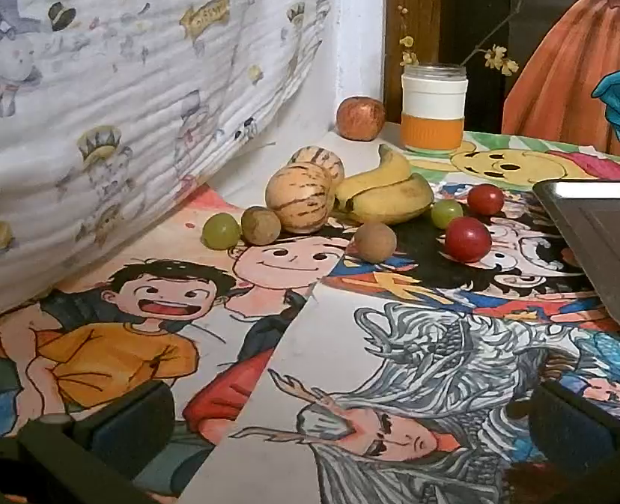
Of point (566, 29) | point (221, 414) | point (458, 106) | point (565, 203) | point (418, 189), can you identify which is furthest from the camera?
point (566, 29)

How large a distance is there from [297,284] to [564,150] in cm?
51.7

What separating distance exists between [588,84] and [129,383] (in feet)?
3.002

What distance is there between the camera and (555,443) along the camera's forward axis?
11.2cm

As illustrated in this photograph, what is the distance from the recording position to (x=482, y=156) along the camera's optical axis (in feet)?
2.200

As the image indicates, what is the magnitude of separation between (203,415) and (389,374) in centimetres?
8.4

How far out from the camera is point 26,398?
0.215 metres

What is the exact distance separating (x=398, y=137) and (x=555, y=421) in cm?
67.1

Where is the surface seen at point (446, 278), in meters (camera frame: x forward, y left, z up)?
(0.344, -0.086, -0.017)

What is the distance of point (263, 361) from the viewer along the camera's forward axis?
0.846 feet

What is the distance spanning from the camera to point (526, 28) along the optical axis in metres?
0.858

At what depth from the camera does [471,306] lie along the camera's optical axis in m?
0.305

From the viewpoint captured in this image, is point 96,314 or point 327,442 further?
point 96,314

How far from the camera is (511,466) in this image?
0.185m

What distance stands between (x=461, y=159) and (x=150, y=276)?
44.5 centimetres

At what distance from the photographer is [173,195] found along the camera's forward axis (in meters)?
0.381

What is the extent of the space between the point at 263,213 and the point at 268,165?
0.204 metres

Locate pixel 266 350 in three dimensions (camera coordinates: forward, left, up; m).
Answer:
(0.266, 0.021, -0.048)

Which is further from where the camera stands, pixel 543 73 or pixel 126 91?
pixel 543 73

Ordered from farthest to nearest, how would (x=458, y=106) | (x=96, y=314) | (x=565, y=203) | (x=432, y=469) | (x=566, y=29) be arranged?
1. (x=566, y=29)
2. (x=458, y=106)
3. (x=565, y=203)
4. (x=96, y=314)
5. (x=432, y=469)

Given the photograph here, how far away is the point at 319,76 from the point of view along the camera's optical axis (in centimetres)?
70.5

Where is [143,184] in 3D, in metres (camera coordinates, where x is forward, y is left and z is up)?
(0.336, 0.105, 0.042)

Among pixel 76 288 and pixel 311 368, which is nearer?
pixel 311 368
